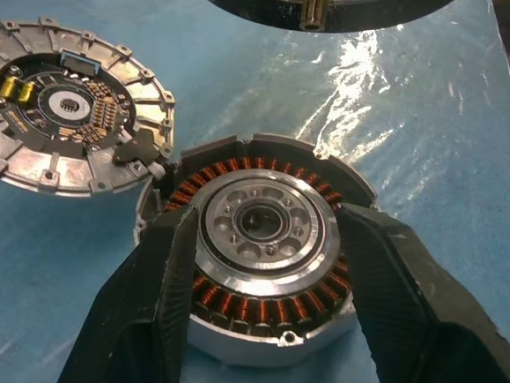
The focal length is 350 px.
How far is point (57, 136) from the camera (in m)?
0.133
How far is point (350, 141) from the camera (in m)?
0.218
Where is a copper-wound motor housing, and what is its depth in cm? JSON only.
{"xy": [272, 296], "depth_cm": 11.3}
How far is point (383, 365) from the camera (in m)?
0.076
